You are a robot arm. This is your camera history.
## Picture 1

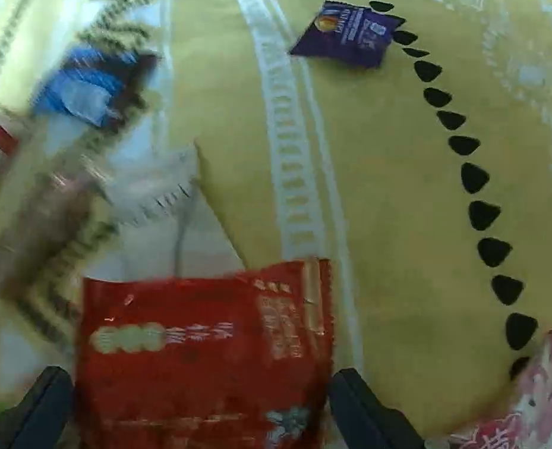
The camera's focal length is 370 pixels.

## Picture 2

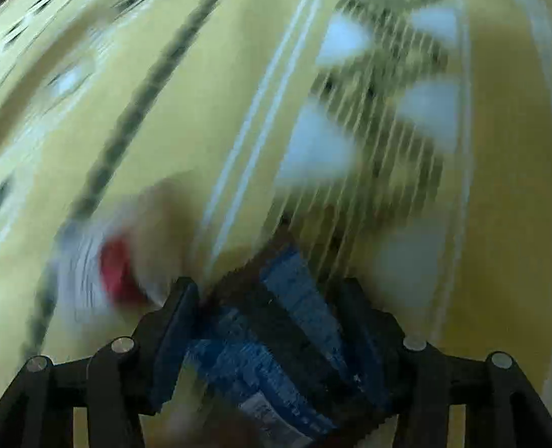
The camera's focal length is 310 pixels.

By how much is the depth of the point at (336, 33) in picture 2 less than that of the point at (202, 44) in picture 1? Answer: 0.060 meters.
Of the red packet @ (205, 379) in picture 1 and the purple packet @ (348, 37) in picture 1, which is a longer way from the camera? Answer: The purple packet.
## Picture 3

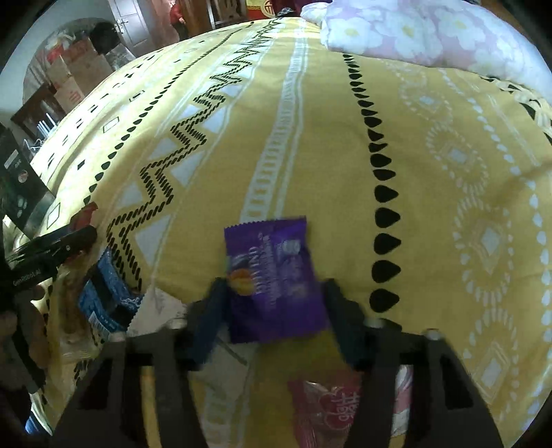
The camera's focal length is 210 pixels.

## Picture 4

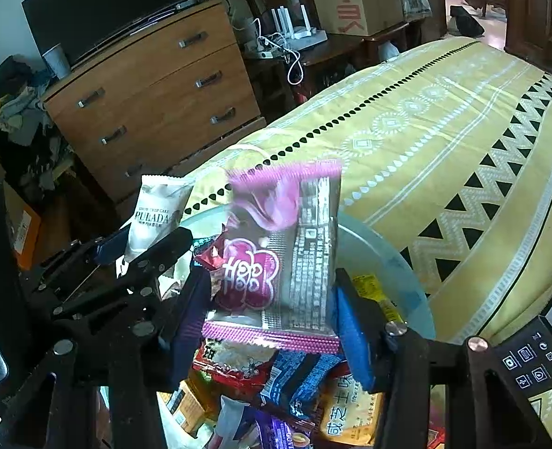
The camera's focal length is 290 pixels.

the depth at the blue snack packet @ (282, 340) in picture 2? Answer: 0.098 meters.
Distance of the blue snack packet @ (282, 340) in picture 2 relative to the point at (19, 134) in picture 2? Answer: 0.247 meters.
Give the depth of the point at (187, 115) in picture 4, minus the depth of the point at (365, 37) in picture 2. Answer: 0.873 meters.
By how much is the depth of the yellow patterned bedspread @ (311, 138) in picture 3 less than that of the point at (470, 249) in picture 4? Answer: 0.187 meters.
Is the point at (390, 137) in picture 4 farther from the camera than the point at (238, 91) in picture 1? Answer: Yes.
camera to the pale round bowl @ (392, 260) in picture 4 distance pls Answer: 0.272 meters.
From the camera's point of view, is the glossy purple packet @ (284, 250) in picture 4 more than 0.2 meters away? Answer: No.
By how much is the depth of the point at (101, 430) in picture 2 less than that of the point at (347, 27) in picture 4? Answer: 1.120 meters.
